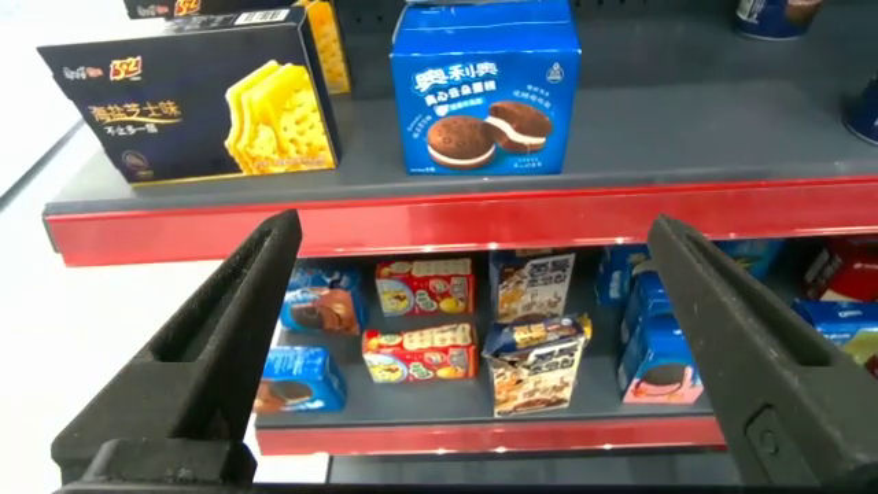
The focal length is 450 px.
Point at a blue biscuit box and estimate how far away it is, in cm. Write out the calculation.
Position in the image: (483, 56)
Opposite edges: (395, 87), (576, 87)
Size in the image = 576 - 395 = 181 px
Physical size: about 10.8 cm
Distance from the camera = focal length * physical size / size in the image = 450 * 10.8 / 181 = 26.9 cm
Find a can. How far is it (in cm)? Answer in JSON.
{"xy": [770, 19], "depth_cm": 42.8}
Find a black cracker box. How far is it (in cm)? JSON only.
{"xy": [199, 96], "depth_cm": 28.9}
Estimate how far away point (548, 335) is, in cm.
52.1
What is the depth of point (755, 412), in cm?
8.2
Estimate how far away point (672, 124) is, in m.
0.344
